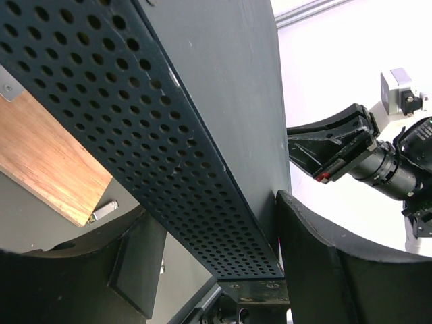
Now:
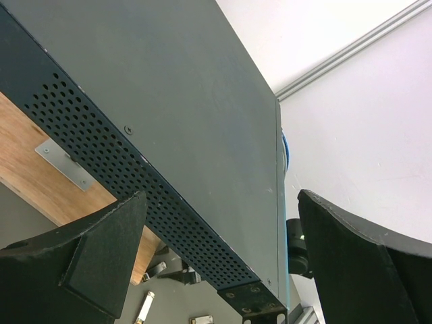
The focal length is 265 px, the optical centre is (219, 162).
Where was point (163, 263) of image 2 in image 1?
[114, 203]
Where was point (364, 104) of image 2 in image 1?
[348, 58]
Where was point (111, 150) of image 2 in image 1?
[90, 40]
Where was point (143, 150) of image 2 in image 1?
[174, 56]
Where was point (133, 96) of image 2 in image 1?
out of view
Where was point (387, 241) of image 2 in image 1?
on the gripper
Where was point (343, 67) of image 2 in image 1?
[340, 9]
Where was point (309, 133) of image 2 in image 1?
[285, 78]
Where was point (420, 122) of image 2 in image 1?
hidden
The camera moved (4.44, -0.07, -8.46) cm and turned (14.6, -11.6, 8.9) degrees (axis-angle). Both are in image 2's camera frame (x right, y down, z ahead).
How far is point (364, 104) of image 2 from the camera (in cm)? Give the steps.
Match in image 1: (348, 58)
Lens distortion: small
Without the rotation = (348, 58) rotated by (-14.6, 11.6, -8.9) degrees = (395, 99)
Shift in x = 395 - 364 = 31 px
Pixels from centre = 395 - 219 = 176 px
Depth = (focal length * move right - pixels from centre * move ahead) / shift = (265 * 4.44 - 176 * (-8.46)) / 31 = (1176.6 - (-1488.96)) / 31 = 2665.56 / 31 = 86.0 cm
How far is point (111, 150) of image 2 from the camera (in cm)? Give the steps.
Match in image 1: (90, 40)
Lens distortion: small
Without the rotation = (90, 40) rotated by (-14.6, 11.6, -8.9) degrees = (148, 135)
Shift in x = 148 - 111 = 37 px
Pixels from centre = 148 - 219 = -71 px
Depth = (focal length * move right - pixels from centre * move ahead) / shift = (265 * 4.44 - (-71) * (-8.46)) / 37 = (1176.6 - 600.66) / 37 = 575.94 / 37 = 15.6 cm
